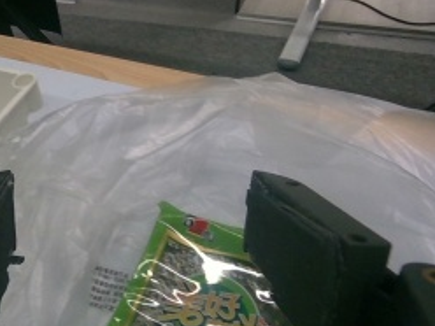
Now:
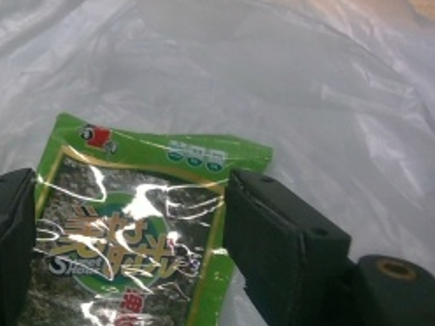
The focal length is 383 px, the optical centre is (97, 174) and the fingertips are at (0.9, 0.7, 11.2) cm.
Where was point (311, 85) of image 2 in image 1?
[386, 210]
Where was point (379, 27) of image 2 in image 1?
out of view
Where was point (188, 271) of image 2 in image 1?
out of view
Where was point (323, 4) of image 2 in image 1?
[393, 147]
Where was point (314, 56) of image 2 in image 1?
[389, 188]
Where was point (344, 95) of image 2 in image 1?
[415, 222]
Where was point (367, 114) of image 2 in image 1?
out of view
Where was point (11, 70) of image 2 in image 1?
[120, 160]
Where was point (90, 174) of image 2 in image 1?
[190, 255]
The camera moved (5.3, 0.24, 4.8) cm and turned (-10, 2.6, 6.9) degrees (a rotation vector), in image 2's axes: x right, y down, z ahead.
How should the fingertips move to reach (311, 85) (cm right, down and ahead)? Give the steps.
In image 1: (386, 210)
Lens distortion: small
Without the rotation = (386, 210) rotated by (10, -2.6, -6.9) degrees = (360, 110)
Disparity in x = 360 - 311 = 49 px
Pixels from centre = 360 - 97 = 263 px
Depth = (focal length * move right - pixels from centre * move ahead) / disparity = (383 * 5.3 - 263 * 4.8) / 49 = (2029.9 - 1262.4) / 49 = 767.5 / 49 = 15.7 cm
Right of the camera = (x - centre x) * depth / focal length = (311 - 97) * 15.7 / 383 = 8.8 cm
Down from the camera = (y - centre y) * depth / focal length = (85 - 174) * 15.7 / 383 = -3.6 cm
Offset = (right, down, depth) - fingertips = (8.8, -3.6, 15.7) - (0.9, 0.7, 11.2) = (7.9, -4.3, 4.5) cm
Is that point where the fingertips would close? no
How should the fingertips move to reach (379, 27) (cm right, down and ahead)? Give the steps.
In image 1: out of view, so can't triangulate
Estimated depth ≈ 15.3 cm
Right of the camera ≈ 11.4 cm
Down from the camera ≈ -6.0 cm
Offset = (right, down, depth) - fingertips = (11.4, -6.0, 15.3) - (0.9, 0.7, 11.2) = (10.5, -6.7, 4.1) cm
Is that point where the fingertips would close? no
